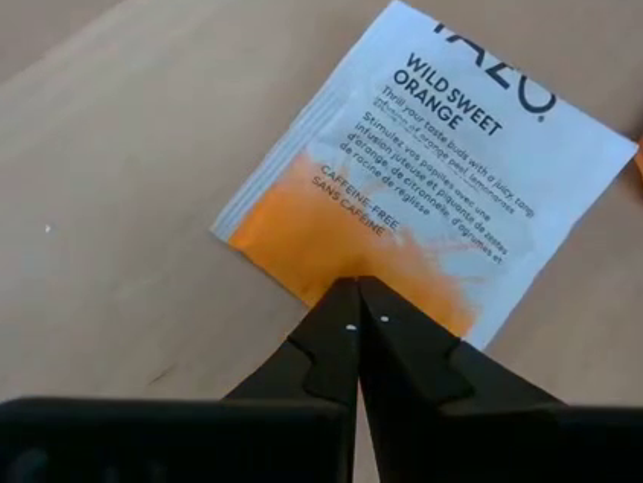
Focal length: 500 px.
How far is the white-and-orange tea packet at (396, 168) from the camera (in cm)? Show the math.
Real span ~ 6.4 cm
Edges: (310, 102), (535, 275)
Span in pixels = sqrt((535 - 310)**2 + (275 - 102)**2) = 284 px
Distance from the camera = focal length * real span / span in pixels = 500 * 6.4 / 284 = 11.3 cm
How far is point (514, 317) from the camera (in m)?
0.119
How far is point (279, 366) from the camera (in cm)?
6.5
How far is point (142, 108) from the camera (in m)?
0.105
